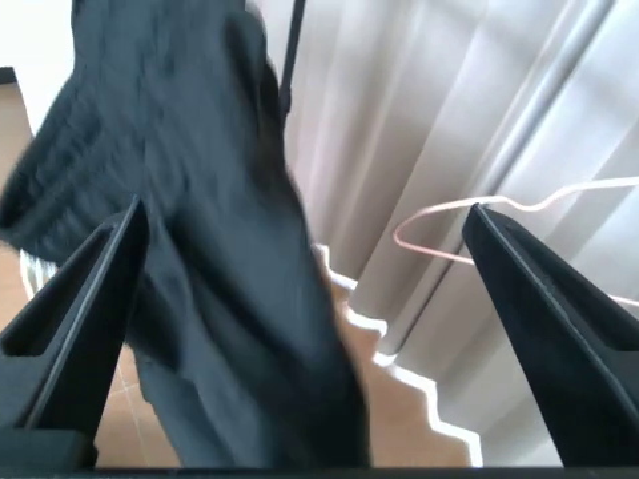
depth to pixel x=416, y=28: 95.8cm
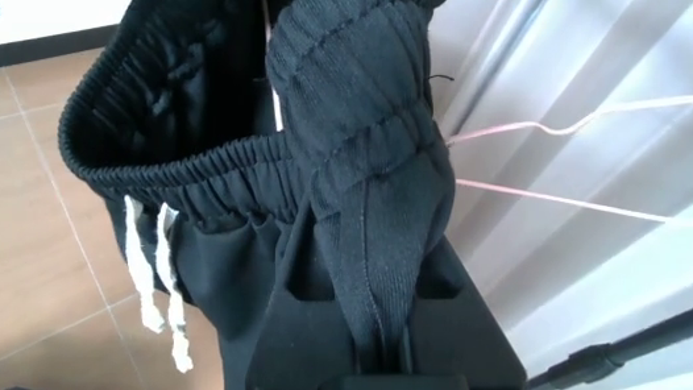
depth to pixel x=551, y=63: 77.6cm
